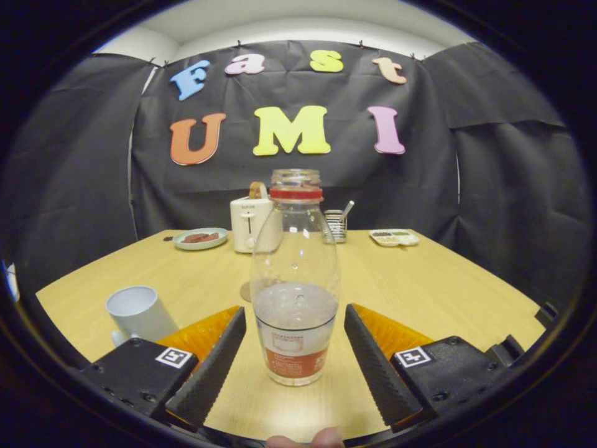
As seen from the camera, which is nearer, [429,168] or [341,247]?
[341,247]

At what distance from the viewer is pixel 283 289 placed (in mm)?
121

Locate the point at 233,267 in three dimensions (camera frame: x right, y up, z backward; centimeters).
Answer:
(-16.0, -12.3, -47.3)

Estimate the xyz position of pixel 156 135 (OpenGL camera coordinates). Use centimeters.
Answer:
(-83.8, 61.5, -88.4)

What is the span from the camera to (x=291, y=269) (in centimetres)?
12.2

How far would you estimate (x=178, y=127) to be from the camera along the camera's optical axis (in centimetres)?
87.7

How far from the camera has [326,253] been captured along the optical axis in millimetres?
129

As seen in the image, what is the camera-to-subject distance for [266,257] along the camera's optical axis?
0.127 meters

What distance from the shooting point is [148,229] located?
3.198ft

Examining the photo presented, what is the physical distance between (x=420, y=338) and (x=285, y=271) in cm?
9.6

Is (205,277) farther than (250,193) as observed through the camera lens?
No

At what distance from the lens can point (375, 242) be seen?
2.020ft

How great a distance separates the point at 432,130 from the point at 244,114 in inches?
37.52

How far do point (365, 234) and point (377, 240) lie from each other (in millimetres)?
105

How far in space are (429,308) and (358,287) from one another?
0.151 m

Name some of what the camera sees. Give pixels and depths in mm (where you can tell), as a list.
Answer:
- wooden table (438, 292): 314 mm
- white cup (139, 313)
- clear plastic bottle (295, 280)
- metal utensil holder (336, 225): 647 mm
- small white tray (394, 237): 622 mm
- round coaster (246, 291)

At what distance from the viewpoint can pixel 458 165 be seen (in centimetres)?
77.3

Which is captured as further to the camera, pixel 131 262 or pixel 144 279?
pixel 131 262
